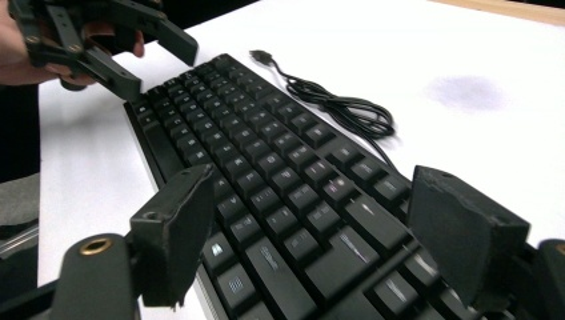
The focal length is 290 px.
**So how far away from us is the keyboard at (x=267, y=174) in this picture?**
191 mm

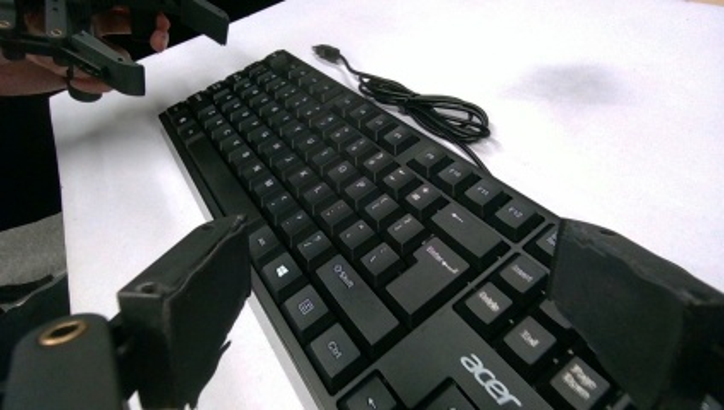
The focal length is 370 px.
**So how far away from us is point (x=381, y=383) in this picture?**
134 mm

